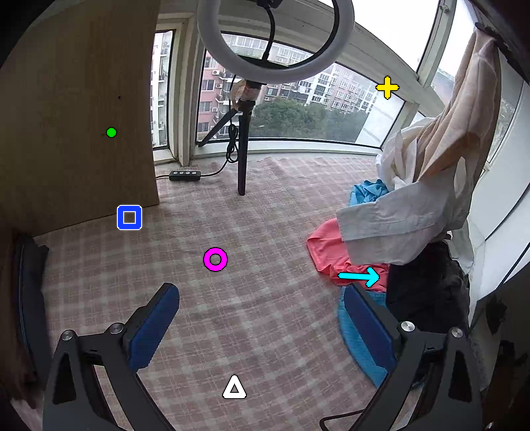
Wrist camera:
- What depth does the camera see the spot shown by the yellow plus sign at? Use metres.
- 0.517 m
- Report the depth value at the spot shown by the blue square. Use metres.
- 0.306 m
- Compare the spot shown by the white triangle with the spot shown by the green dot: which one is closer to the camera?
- the spot shown by the white triangle
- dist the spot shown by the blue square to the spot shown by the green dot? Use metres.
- 0.154 m
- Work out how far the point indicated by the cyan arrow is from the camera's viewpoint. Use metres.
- 0.328 m
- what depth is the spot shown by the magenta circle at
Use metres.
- 0.304 m
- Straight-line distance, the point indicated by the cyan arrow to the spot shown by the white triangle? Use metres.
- 0.298 m
